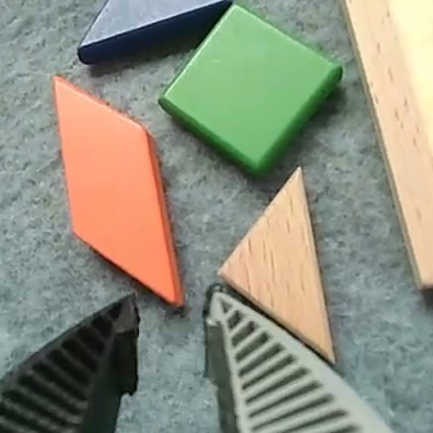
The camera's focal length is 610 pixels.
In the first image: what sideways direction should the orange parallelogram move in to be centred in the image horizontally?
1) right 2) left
1) right
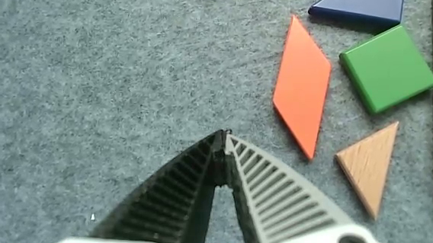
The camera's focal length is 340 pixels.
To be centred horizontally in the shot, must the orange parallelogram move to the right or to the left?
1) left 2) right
1) left
